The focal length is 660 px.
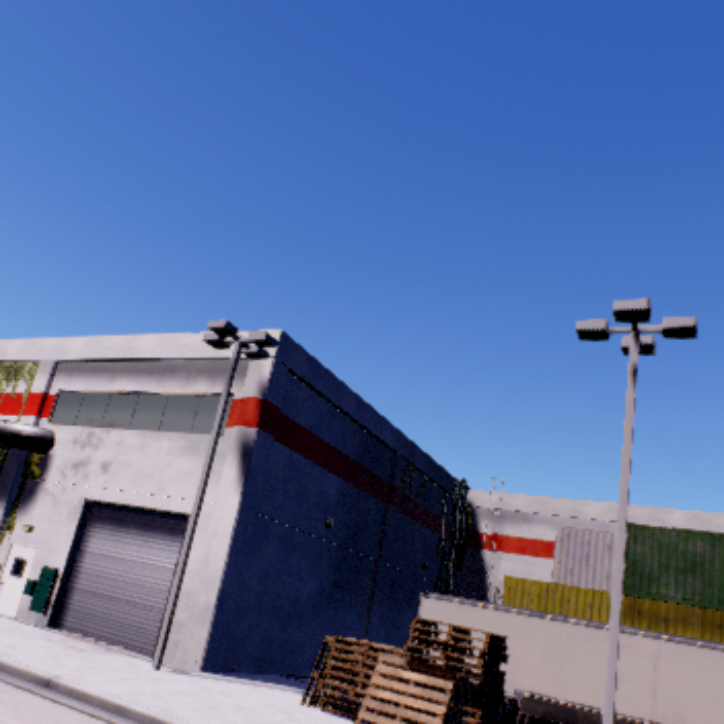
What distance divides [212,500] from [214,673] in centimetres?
518

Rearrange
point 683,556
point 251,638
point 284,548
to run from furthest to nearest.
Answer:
point 683,556, point 284,548, point 251,638

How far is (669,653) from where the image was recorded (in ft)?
64.4

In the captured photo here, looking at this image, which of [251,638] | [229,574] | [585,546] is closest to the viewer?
[229,574]

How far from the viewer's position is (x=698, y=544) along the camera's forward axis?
2445 centimetres

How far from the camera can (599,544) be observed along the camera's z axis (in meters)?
28.2

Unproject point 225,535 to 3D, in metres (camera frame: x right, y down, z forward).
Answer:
(-4.26, 5.48, 19.67)

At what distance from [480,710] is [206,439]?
471 inches

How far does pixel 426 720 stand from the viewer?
46.5ft

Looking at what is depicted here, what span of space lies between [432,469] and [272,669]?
1531 centimetres

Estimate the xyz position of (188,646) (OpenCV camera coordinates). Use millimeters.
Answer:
(-5188, 8552, 18602)

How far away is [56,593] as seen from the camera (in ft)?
71.5

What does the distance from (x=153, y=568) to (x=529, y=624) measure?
1256 cm

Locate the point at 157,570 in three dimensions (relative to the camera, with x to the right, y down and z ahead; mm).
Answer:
(-6791, 7008, 20813)

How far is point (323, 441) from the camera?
25.0 metres

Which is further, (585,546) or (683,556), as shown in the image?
(585,546)

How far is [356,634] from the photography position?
27.3 m

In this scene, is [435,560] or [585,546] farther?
[435,560]

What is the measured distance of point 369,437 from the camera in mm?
28488

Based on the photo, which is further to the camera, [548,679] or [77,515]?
[77,515]

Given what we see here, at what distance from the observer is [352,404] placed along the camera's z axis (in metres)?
26.6

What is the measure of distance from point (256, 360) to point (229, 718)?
11.9 meters

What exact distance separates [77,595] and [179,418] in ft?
23.3
